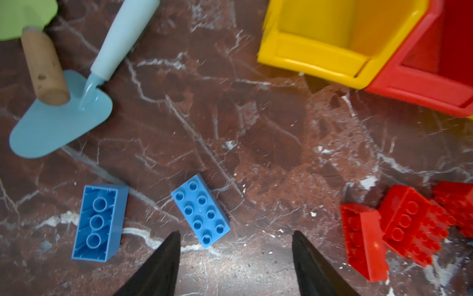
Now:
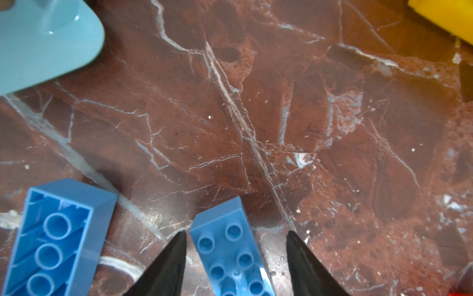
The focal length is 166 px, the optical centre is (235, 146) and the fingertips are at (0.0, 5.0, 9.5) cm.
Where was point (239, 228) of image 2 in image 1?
[195, 183]
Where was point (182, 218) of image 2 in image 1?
[168, 193]
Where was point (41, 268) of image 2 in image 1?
[93, 230]
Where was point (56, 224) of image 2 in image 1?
[99, 204]
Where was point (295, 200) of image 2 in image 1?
[232, 168]
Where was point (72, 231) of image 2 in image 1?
[108, 206]
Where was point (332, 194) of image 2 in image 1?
[253, 160]
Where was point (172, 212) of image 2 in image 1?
[162, 191]
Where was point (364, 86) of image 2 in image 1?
[255, 98]
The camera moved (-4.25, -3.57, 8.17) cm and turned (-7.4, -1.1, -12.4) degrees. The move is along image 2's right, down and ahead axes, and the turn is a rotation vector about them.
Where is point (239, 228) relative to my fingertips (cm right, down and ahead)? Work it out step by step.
In image 1: (195, 183)
Lens distortion: small
With the camera's turn undone = (195, 183) rotated by (7.4, 1.1, 12.4) degrees = (194, 152)
Disparity in y = 152 − 228 = -76 px
Pixels from centre = 152 − 146 = 6 px
Depth = (focal length × move down − pixels from centre × move ahead) / disparity = (166 × (-3.57) − 6 × 8.17) / (-76) = (-592.62 − 49.02) / (-76) = -641.64 / (-76) = 8.4 cm
Right of the camera ≈ 0.2 cm
Down from the camera ≈ 3.9 cm
From the fingertips = (right, down, depth) − fingertips = (0.2, 3.9, 8.4) − (0.0, 5.0, 9.5) = (0.2, -1.1, -1.1) cm
Between the fingers? maybe
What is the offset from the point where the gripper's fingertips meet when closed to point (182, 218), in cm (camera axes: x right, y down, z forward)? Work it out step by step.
In image 1: (168, 193)
Lens distortion: small
With the camera's turn undone = (168, 193) rotated by (7.4, 1.1, 12.4) degrees = (167, 156)
Disparity in y = 156 − 218 = -62 px
Pixels from centre = 156 − 146 = 10 px
Depth = (focal length × move down − pixels from centre × move ahead) / disparity = (166 × (-3.57) − 10 × 8.17) / (-62) = (-592.62 − 81.7) / (-62) = -674.32 / (-62) = 10.9 cm
Right of the camera ≈ -3.5 cm
Down from the camera ≈ 4.4 cm
From the fingertips = (right, down, depth) − fingertips = (-3.5, 4.4, 10.9) − (0.0, 5.0, 9.5) = (-3.5, -0.6, 1.4) cm
Between the fingers? no
